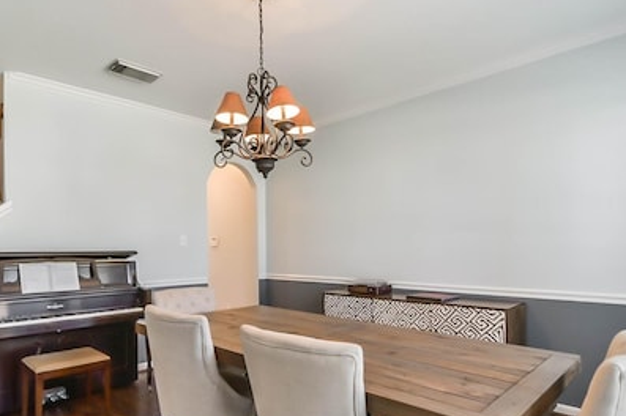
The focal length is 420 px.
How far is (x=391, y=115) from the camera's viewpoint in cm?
420

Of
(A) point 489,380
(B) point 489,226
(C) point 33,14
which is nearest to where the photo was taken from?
(A) point 489,380

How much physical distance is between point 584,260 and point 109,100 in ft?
13.3

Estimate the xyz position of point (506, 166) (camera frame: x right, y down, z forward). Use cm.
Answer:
(147, -30, 350)

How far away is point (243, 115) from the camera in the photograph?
2252 millimetres

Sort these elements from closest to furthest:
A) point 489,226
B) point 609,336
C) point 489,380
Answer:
point 489,380 < point 609,336 < point 489,226

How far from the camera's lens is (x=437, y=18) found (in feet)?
9.21

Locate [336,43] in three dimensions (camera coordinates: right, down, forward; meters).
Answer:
(0.13, -1.12, 3.03)

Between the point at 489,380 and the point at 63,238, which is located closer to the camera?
the point at 489,380

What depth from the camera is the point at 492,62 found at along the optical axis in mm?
3513

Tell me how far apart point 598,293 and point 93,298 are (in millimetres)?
3616

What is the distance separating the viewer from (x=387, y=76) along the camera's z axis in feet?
12.0

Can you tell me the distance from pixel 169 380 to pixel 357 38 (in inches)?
96.1

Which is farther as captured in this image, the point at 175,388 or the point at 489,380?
the point at 175,388

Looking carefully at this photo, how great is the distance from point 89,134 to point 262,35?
194 cm

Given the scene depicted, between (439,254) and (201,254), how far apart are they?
2.42 meters

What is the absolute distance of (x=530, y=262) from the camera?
3.34 metres

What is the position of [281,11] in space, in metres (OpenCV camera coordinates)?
(-0.21, -1.14, 2.57)

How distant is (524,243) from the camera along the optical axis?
3.37 meters

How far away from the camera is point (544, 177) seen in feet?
10.9

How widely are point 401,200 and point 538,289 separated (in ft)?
4.36

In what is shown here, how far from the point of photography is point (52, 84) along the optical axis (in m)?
3.42

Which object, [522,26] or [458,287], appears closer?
[522,26]
